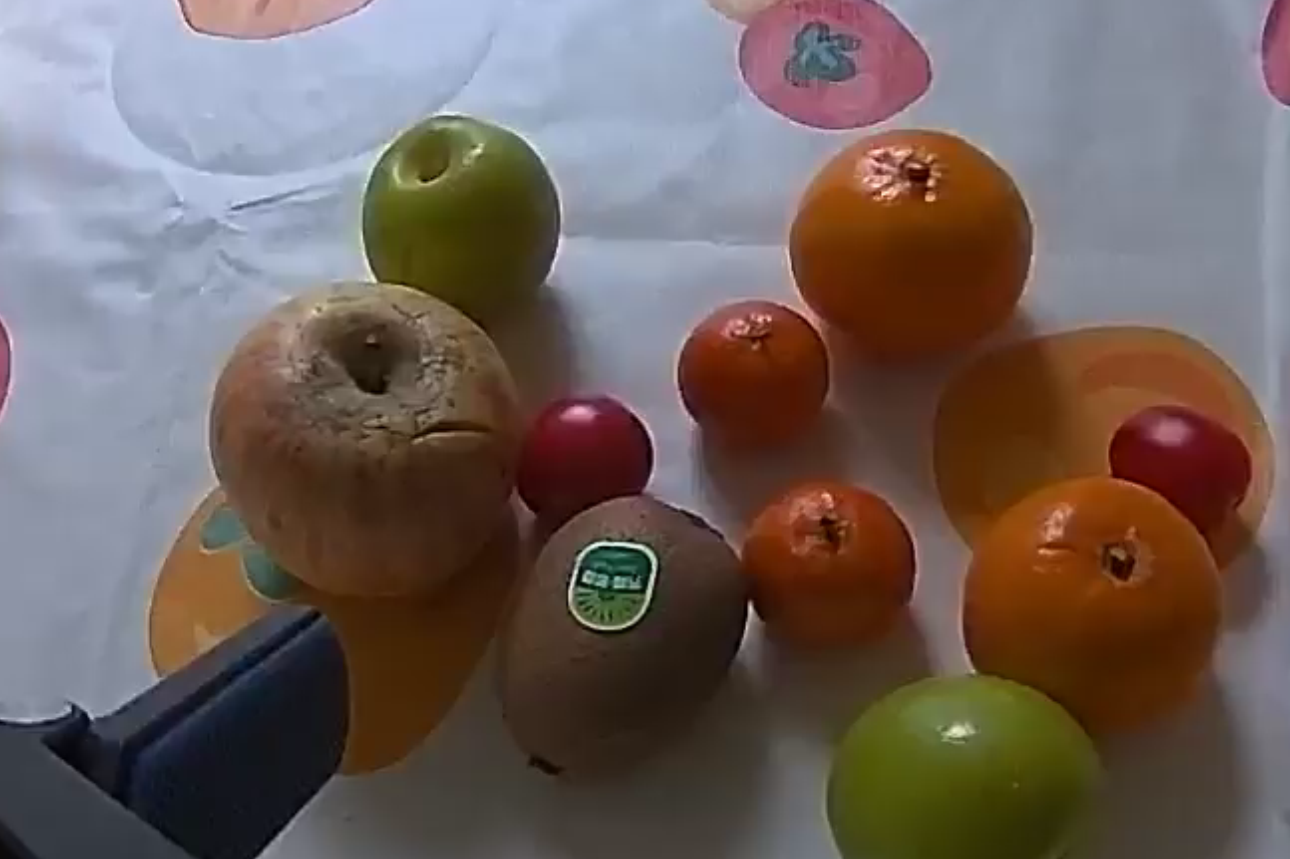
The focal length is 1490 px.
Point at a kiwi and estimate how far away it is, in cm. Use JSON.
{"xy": [629, 622], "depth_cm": 30.3}
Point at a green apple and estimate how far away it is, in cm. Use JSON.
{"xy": [962, 792], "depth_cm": 27.2}
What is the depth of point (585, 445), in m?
0.346
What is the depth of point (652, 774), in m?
0.318
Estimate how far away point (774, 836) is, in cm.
31.0
